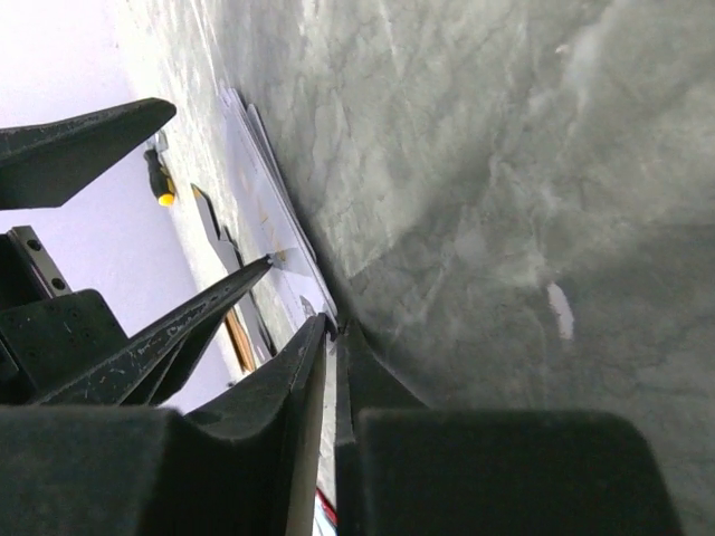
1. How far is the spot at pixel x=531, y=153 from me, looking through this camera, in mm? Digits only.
63
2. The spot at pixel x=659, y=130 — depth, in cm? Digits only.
4.8
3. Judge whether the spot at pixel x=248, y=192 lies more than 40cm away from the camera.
No.
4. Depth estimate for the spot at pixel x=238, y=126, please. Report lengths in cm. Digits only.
18.3
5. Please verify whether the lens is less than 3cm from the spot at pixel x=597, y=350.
No.
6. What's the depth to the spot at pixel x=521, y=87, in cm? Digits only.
6.1
